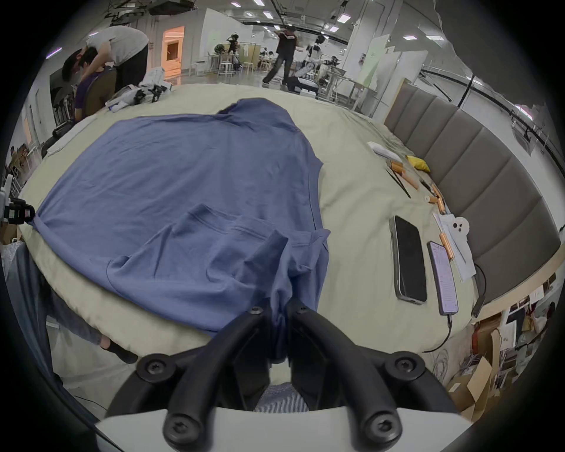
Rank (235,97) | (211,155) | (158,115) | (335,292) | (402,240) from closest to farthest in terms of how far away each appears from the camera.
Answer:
(335,292) < (402,240) < (211,155) < (158,115) < (235,97)

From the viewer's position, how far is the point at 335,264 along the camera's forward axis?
0.207 metres

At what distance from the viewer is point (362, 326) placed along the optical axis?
168 millimetres

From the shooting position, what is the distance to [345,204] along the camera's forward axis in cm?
27.3

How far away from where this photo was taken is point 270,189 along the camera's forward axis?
9.88 inches

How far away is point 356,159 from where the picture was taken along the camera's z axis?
385 millimetres

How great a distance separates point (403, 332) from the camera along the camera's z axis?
0.169m

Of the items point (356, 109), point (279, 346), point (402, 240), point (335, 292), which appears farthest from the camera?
point (356, 109)

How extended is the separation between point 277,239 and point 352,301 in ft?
0.418

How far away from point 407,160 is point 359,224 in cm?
52.5

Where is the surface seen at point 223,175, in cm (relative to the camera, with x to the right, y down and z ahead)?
(-9.6, -8.3, 25.2)

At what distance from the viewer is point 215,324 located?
0.422 ft

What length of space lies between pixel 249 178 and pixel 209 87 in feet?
2.681

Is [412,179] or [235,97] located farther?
[235,97]

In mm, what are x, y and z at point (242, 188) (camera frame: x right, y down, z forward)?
(-61, -57, 243)

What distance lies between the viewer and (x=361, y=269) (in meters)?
0.211

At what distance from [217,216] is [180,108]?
51.9cm

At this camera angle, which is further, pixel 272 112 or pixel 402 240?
pixel 272 112

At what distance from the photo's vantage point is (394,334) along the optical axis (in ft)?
0.545

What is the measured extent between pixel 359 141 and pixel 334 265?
0.477 m

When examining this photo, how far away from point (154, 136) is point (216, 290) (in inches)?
15.68

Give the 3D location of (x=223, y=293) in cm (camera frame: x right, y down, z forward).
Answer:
(-5.3, 6.0, 13.6)

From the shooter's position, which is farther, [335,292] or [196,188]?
[196,188]
